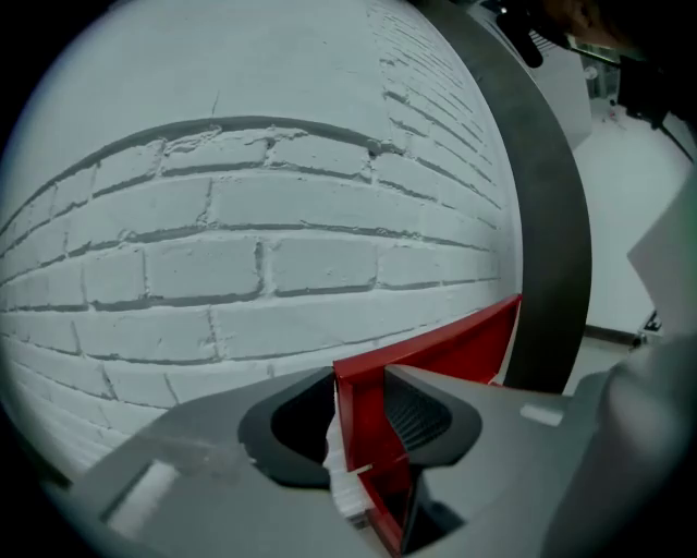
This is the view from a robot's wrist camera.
Input: How far is the spot at pixel (x=411, y=329) from where the picture was taken (m)? Leave out the unit.
Output: 0.217
Input: Check the photo: how much farther is the spot at pixel (x=449, y=304) than the spot at pixel (x=356, y=170) (m)? Leave out the unit.
Output: 0.082
Input: How far do you reckon the spot at pixel (x=228, y=281) is from the spot at pixel (x=265, y=183) (m)? Leave out the unit.
Output: 0.097
Input: How far is the spot at pixel (x=228, y=281) from me, looking through this camera (m)? Leave out the unit.
Output: 0.127
Input: Distance between the spot at pixel (x=449, y=304) and the spot at pixel (x=317, y=152) please
(in m) Leave out the unit.
Output: 0.285
Input: depth of the spot at pixel (x=317, y=152)
(in m) Leave out the unit.
Output: 0.147
Input: Compute the depth of the spot at pixel (x=265, y=183) in camera coordinates. (in m) Leave out the unit.
Output: 0.131
Input: What's the depth of the spot at pixel (x=273, y=284) in this frame (m)? Leave out the unit.
Output: 0.144
